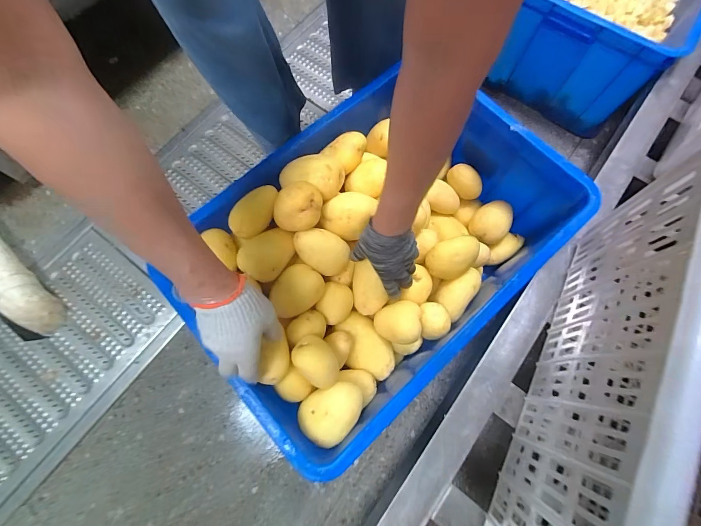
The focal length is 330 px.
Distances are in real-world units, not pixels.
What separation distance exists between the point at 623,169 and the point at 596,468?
21.90 inches

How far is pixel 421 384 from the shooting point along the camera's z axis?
41.8 centimetres

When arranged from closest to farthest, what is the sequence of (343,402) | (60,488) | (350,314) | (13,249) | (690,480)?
(690,480)
(343,402)
(350,314)
(60,488)
(13,249)

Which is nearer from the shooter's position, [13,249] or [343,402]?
[343,402]

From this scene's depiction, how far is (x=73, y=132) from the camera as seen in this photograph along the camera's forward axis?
0.218 meters

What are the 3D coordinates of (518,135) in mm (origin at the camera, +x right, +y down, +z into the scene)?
(284, -216, 554)

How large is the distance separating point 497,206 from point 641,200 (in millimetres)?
271

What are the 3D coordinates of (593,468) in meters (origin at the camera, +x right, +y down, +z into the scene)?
(0.198, 0.167, 0.267)

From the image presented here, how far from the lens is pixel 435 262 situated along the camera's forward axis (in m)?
0.552

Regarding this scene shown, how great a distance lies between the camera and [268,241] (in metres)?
0.510

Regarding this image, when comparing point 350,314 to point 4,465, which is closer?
point 350,314

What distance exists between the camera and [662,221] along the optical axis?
32.8 cm

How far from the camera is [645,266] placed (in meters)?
0.318

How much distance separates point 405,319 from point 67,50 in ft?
1.560

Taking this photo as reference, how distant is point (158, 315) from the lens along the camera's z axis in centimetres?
71.6

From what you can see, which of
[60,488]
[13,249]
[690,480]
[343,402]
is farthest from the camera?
[13,249]

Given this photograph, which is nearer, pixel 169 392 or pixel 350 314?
pixel 350 314

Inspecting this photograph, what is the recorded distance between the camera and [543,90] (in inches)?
32.16

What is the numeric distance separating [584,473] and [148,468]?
2.343 ft

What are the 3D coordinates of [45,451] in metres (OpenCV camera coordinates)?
(-0.595, 0.368, 0.639)

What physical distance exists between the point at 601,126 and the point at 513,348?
2.562 feet

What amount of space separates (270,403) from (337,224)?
27.5 cm

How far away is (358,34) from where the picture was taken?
1.976 ft
